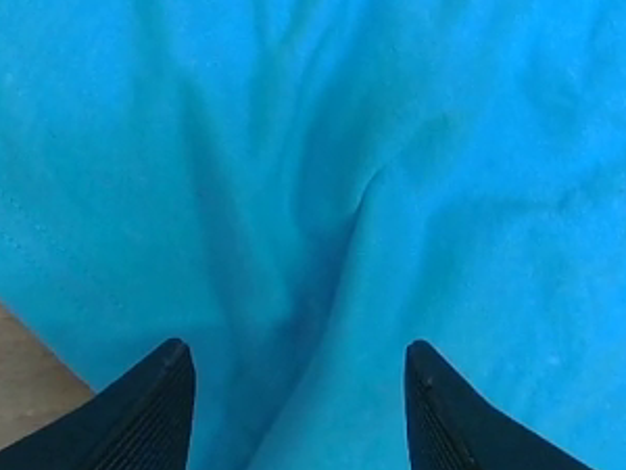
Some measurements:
### Looking at this photo, what's the depth of the spot at (541, 420) (metres)? Use a full sentence.
The picture puts the spot at (541, 420) at a depth of 0.210 meters.

### Compare the depth of the spot at (516, 253) and the spot at (476, 406). Which is farther? Use a full sentence.
Of the spot at (516, 253) and the spot at (476, 406), the more distant from the viewpoint is the spot at (516, 253).

### Let me know the depth of the spot at (487, 293). Report lengths in metres. Use a full sentence.
The spot at (487, 293) lies at roughly 0.201 meters from the camera.

